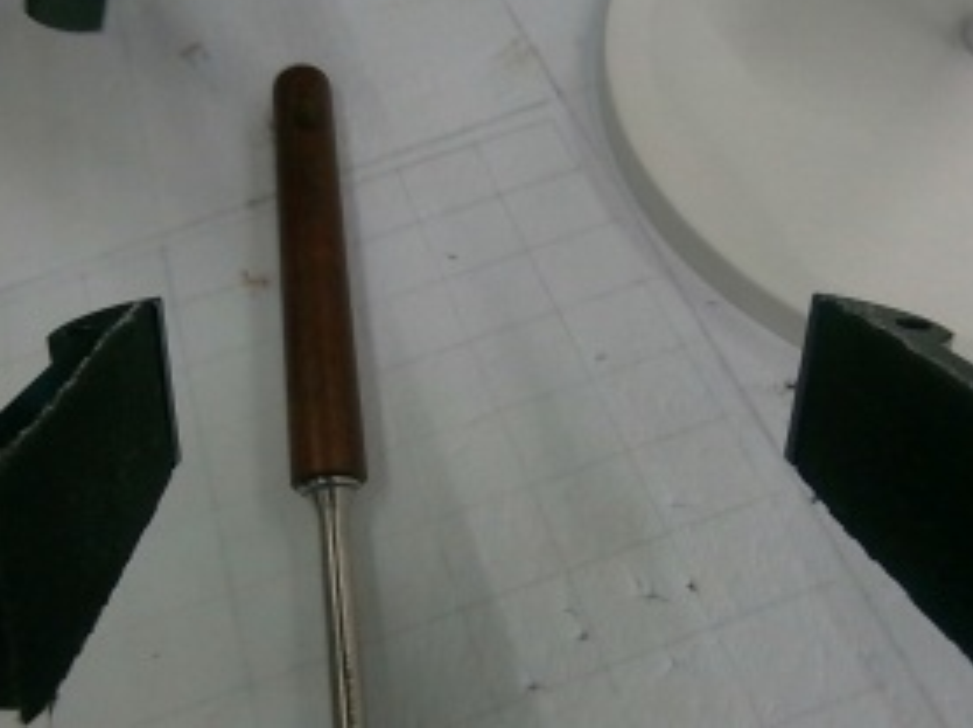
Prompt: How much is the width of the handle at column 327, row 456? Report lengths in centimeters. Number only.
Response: 1.6

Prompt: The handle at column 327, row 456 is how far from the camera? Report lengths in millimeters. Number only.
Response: 165

